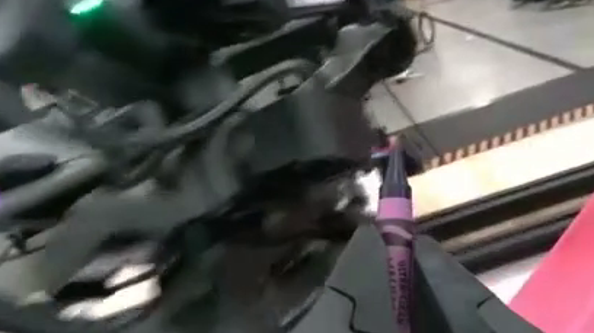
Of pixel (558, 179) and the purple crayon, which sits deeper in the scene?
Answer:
pixel (558, 179)
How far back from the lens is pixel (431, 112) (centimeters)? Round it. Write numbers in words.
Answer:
two hundred sixty-six centimetres
